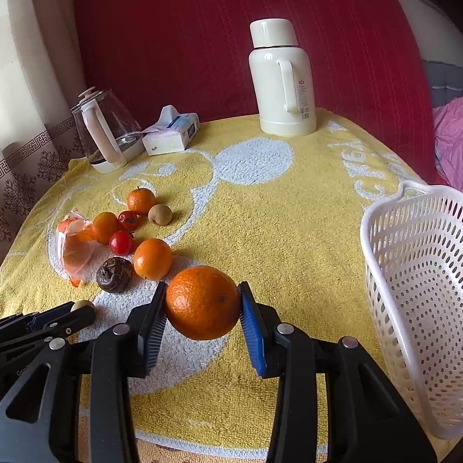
[request] What is the depth of the orange at pixel (202,298) relative to the yellow towel at pixel (266,209), as seen from the camera: farther or closer?
a: farther
b: closer
[reply] b
[request] Based on the image, is the orange at pixel (202,298) more than 2 centimetres across?
a: No
b: Yes
[reply] b
[request] To reach the yellow towel at pixel (266,209), which vertical direction in the picture must the orange at pixel (202,298) travel?
a: down
b: up
[reply] b
